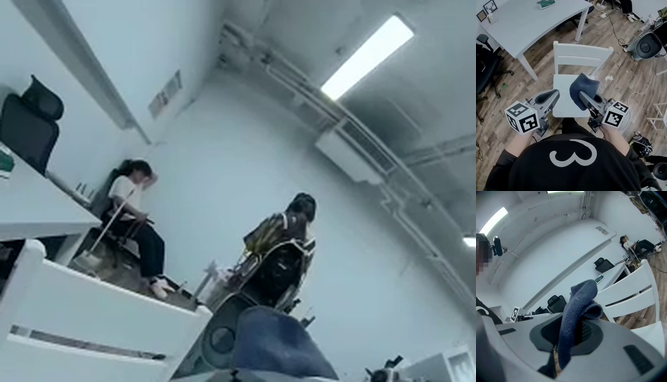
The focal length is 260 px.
Point x=429, y=126 has a depth from the camera of 2.63 metres.
The distance between the lens and point x=324, y=139 is 3.34 metres.
The estimated depth of point x=416, y=68 from the camera is 2.22 metres.
Of point x=336, y=41 and point x=145, y=370, the one with the larger depth is point x=336, y=41.
From the viewpoint of this photo, point x=128, y=194 is 2.51 metres away.
As far as I can tell, point x=199, y=134 is 3.56 metres from the camera.
